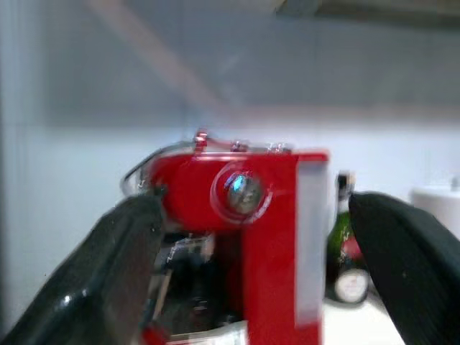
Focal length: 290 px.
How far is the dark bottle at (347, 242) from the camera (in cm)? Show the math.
Actual span ≈ 23.6 cm
Edges: (347, 303), (349, 173)
Span in pixels = √((349 − 347)² + (303 − 173)²) = 130 px
Distance = focal length × actual span / span in pixels = 290 × 23.6 / 130 = 52.6 cm
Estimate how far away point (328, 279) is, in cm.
53.4
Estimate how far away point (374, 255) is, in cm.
8.5
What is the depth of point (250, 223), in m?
0.371
